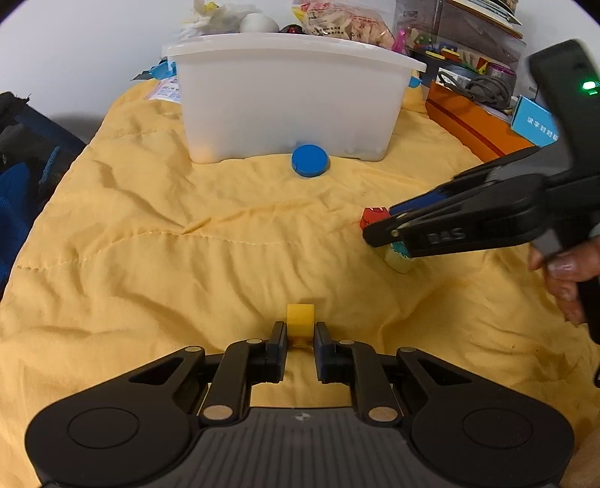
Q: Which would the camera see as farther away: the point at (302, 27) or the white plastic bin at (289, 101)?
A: The point at (302, 27), I'd say.
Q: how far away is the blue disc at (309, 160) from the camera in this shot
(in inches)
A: Looks like 11.1 in.
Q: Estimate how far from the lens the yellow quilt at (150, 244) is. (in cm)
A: It's 19.3 cm away.
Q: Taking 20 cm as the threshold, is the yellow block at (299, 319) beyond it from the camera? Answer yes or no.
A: No.
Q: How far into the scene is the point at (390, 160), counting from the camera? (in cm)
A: 33.2 cm.
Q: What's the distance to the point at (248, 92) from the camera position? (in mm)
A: 231 mm or so.
